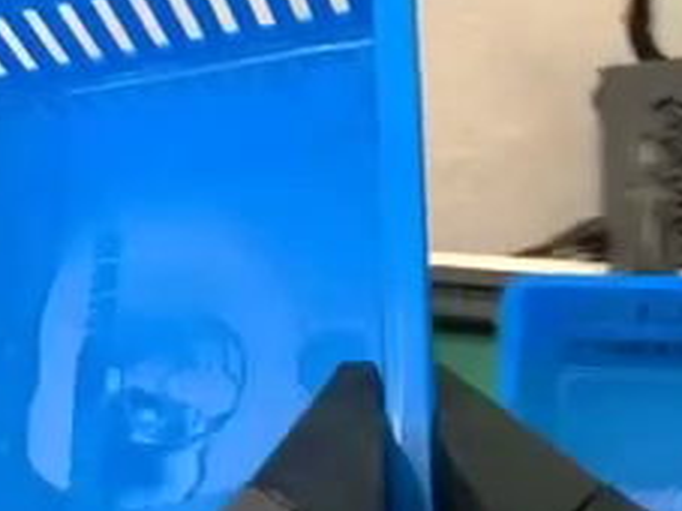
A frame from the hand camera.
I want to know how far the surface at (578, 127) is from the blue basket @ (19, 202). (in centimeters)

Somewhere around 119.7 cm.

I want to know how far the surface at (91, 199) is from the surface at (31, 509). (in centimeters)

Somewhere around 6.5 cm.

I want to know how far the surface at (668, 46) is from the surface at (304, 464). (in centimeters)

Somewhere around 134.5 cm.

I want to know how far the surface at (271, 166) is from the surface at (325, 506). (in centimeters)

Somewhere around 13.2 cm.

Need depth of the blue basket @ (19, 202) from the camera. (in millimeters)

Its depth is about 208 mm.

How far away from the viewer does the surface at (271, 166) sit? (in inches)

7.7 in from the camera.

